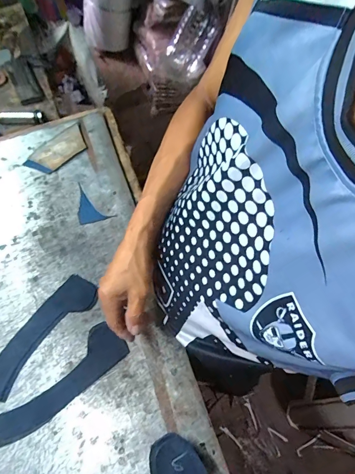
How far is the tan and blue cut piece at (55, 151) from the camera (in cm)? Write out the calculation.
Edge pixels: (23, 165), (79, 125)
Real span ≈ 13.8 cm
Apparent span = √((79 - 23)² + (165 - 125)²) = 69 px
Focal length ≈ 320 px
Depth = focal length × real span / apparent span = 320 × 13.8 / 69 = 64.0 cm
